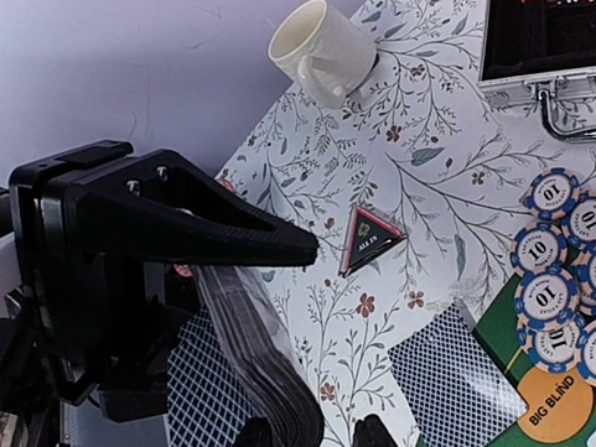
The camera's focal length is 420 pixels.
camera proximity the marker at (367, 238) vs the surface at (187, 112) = The marker at (367, 238).
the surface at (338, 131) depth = 44.5 centimeters.
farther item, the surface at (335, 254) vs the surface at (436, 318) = The surface at (335, 254).
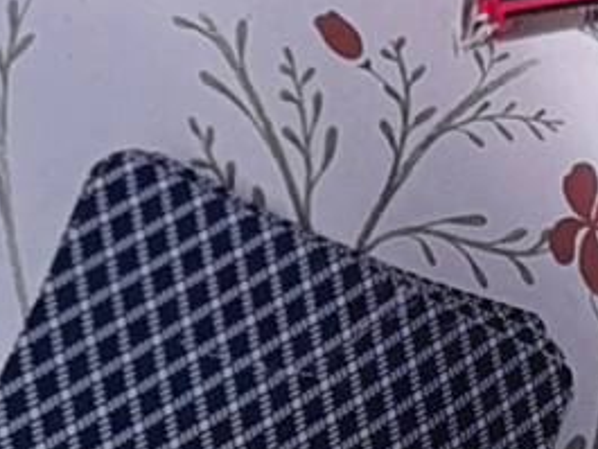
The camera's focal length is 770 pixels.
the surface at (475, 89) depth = 11.9 centimeters.
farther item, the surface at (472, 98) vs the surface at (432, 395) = The surface at (472, 98).
